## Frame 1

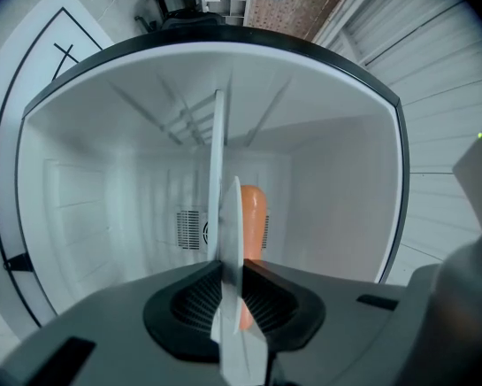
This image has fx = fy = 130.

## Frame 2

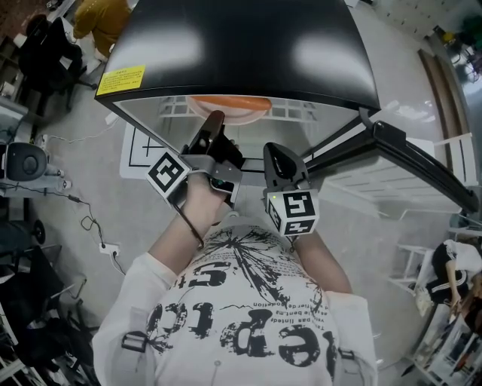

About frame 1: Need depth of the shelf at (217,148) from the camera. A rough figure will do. 10 centimeters.
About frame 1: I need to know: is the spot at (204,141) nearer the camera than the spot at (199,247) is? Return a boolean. true
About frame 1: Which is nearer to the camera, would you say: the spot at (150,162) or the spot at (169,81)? Going with the spot at (169,81).
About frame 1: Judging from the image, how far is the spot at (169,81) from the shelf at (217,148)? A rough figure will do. It's about 6 centimeters.
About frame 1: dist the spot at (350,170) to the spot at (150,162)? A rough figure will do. Looks like 33 centimeters.
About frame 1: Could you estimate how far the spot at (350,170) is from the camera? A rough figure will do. Maybe 13 centimeters.
